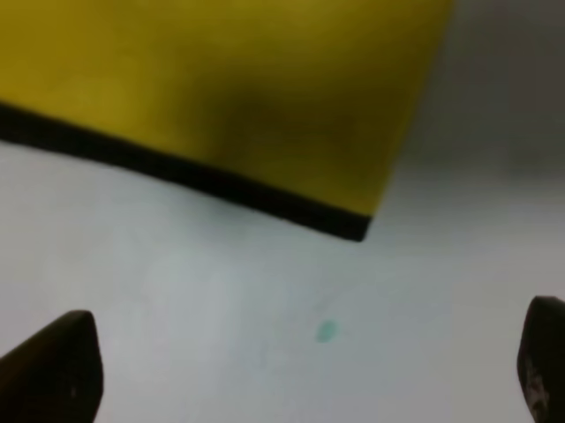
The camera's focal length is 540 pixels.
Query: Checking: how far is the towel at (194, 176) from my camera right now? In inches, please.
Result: approximately 7.2in
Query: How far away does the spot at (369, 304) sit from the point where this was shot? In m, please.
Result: approximately 0.191m
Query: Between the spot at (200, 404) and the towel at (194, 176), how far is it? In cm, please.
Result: approximately 8.5cm
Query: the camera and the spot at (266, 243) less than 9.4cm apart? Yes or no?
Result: no
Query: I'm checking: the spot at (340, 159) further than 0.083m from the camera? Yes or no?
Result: yes
